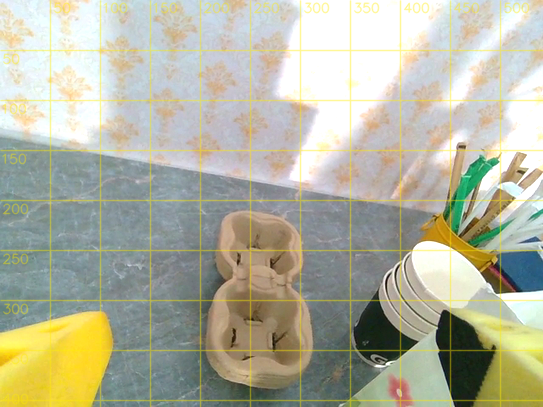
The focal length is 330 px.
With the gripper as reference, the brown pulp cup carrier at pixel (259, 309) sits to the left.
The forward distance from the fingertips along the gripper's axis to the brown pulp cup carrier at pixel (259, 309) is 0.22 m.
